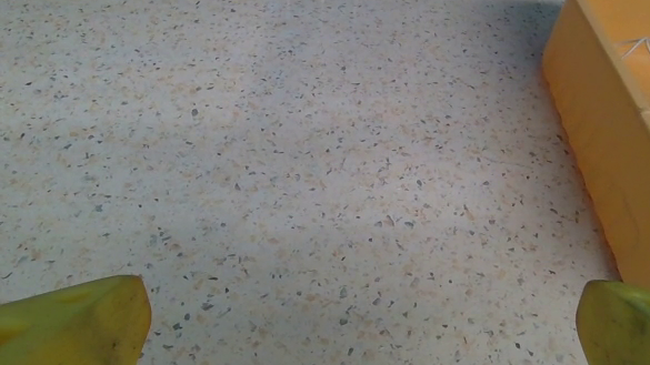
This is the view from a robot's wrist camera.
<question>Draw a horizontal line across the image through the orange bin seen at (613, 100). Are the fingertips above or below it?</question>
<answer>The fingertips appear below the orange bin seen at (613, 100) in the image.</answer>
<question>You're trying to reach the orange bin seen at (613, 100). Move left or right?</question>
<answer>Right, I think.</answer>
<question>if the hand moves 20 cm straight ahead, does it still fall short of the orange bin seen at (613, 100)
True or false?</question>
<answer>false</answer>
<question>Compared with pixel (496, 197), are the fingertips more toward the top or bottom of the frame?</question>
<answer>The fingertips are closer to the bottom edge than pixel (496, 197).</answer>
